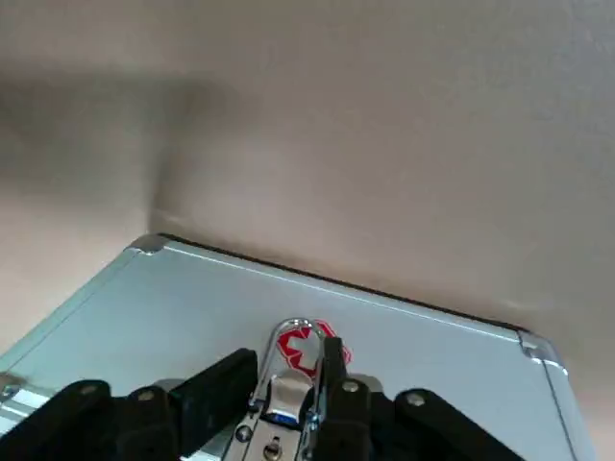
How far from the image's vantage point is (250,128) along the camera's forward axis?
18.1 cm

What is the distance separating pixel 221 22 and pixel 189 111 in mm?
45

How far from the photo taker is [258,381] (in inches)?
5.76

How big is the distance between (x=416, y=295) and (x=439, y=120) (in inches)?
3.82

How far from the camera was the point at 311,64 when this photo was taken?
0.519 feet

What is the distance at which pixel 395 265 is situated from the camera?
20.1cm

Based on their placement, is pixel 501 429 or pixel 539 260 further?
pixel 539 260

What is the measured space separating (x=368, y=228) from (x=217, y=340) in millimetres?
92

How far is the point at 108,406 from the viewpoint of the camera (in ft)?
0.329

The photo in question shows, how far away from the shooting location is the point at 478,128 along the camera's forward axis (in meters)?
0.154

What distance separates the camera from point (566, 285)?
7.15 inches

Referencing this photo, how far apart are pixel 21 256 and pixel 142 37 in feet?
0.711

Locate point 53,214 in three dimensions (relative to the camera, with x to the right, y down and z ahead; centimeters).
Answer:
(-17.4, -1.4, 25.2)

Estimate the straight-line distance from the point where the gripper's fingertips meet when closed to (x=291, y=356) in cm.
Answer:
0.5

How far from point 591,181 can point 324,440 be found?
0.498ft

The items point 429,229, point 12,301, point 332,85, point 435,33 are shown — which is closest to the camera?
point 435,33

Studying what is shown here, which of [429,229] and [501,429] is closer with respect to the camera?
[501,429]

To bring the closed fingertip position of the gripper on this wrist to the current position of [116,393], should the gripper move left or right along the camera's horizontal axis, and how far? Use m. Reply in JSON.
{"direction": "left", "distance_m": 0.066}

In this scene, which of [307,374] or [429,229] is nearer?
[307,374]

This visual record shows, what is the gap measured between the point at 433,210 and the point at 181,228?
147 millimetres

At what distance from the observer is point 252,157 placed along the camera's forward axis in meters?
0.189

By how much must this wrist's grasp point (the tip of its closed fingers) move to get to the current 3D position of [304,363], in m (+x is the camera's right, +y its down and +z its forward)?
(0.006, 0.004, 0.002)

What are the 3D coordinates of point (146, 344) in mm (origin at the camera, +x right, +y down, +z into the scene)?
(-71, 48, 163)

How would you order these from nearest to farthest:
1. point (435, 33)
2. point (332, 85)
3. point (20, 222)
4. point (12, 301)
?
point (435, 33)
point (332, 85)
point (20, 222)
point (12, 301)

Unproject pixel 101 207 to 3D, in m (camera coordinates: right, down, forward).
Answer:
(-0.132, -0.018, 0.236)

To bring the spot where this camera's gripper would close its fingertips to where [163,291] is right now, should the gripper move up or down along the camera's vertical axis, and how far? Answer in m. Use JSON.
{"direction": "up", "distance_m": 0.022}

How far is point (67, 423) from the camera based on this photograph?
0.091m
